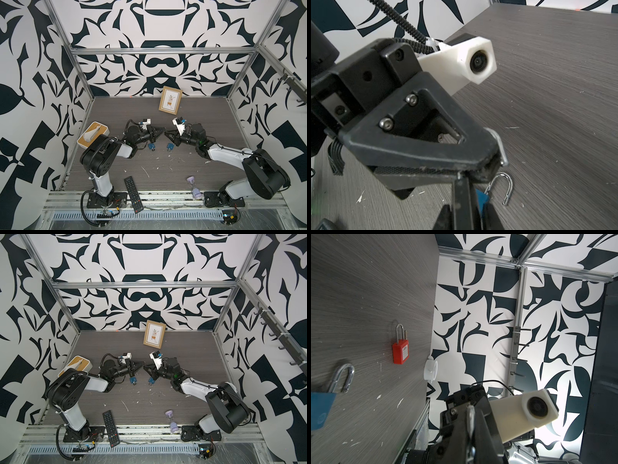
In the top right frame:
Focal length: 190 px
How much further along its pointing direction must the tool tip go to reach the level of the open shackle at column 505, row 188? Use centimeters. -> 11.6
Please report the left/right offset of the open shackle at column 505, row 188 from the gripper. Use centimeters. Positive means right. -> 5.3
